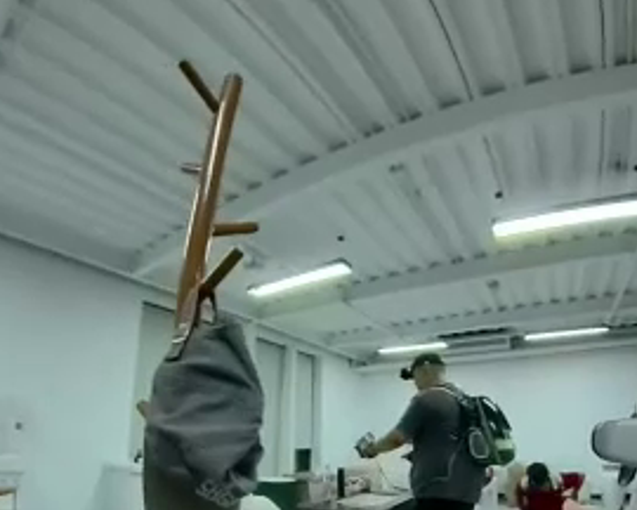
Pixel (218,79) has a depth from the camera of 2.87m.
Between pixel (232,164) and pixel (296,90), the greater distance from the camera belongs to pixel (232,164).
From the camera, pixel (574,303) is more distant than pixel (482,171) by 2.07m.
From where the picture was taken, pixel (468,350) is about 6.55m away.
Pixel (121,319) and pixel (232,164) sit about 3.06m from each other.
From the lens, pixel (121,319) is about 5.08m away.
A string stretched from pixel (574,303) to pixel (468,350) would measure 2.25m.
